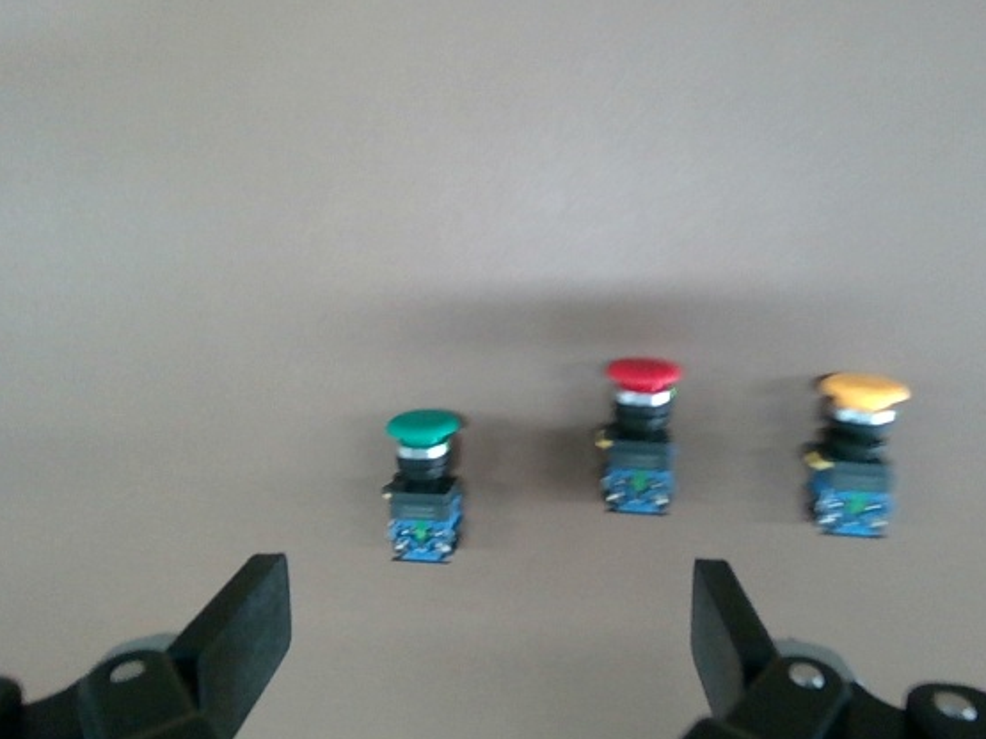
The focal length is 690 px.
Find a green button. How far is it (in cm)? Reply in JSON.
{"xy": [421, 429], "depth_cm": 37.1}
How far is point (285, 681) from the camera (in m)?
0.423
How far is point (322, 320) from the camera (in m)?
0.395
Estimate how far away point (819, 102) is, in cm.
35.8
